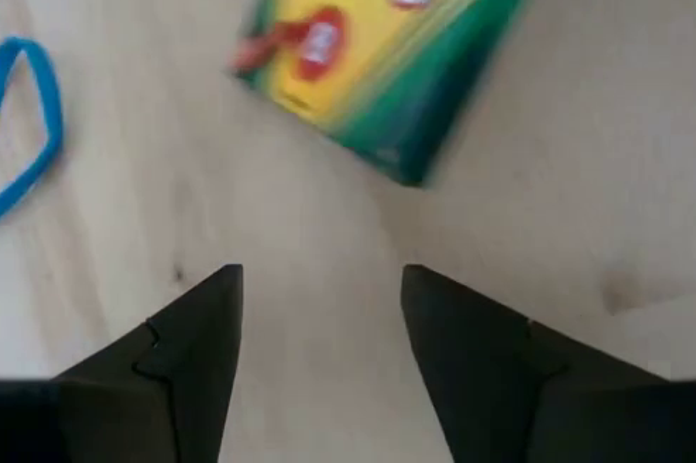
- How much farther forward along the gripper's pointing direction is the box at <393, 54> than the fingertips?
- 0.7 centimeters
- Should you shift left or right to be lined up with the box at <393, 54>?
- Right
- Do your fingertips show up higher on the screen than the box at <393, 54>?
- No
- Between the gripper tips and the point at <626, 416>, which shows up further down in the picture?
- The point at <626, 416>
